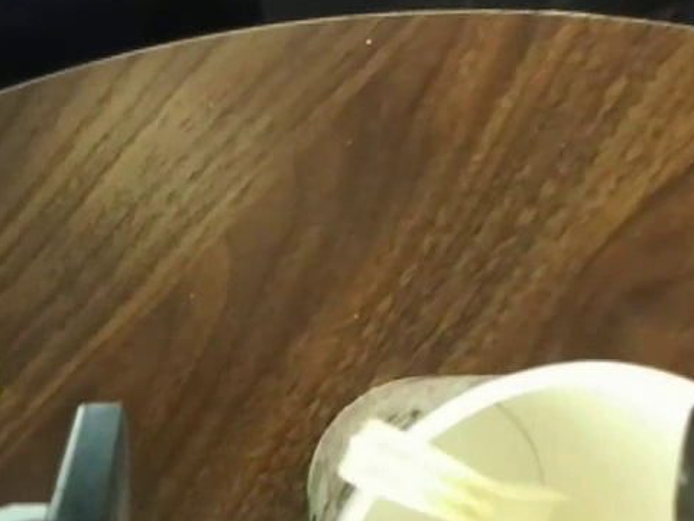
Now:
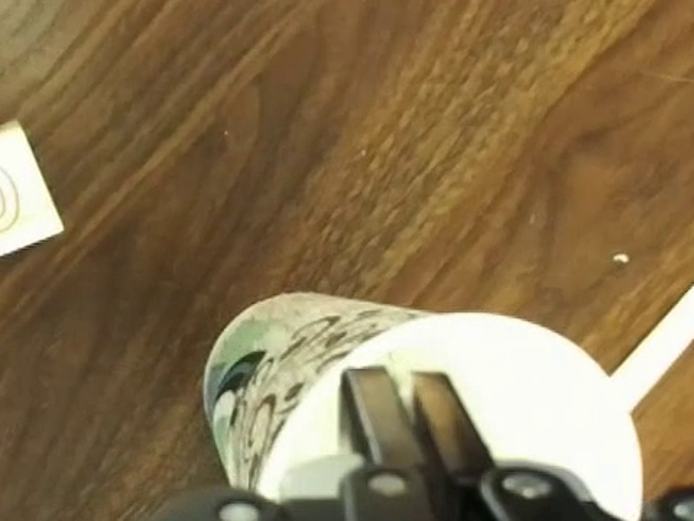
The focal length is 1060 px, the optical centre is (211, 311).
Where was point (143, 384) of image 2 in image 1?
out of view
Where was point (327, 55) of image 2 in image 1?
[308, 207]
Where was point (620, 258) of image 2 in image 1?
out of view
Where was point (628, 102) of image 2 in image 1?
[691, 251]
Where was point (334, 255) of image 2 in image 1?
[326, 434]
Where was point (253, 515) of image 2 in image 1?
on the gripper
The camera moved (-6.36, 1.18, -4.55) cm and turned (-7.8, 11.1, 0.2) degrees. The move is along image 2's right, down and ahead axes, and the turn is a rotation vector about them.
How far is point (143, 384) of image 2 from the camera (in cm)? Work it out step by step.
Same point in image 1: out of view, so can't triangulate
Depth: about 32.8 cm
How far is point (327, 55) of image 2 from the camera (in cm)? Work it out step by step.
Same point in image 1: (308, 207)
Lens distortion: small
Corrected for the turn = (308, 207) rotated by (7.8, -11.1, -0.2) degrees = (101, 58)
Parallax in x = 101 - 327 = -226 px
Pixels from centre = 101 - 211 = -110 px
Depth = (focal length * move right - pixels from centre * move ahead) / parallax = (1060 * (-6.36) - (-110) * (-4.55)) / (-226) = (-6741.6 - 500.5) / (-226) = -7242.1 / (-226) = 32.0 cm
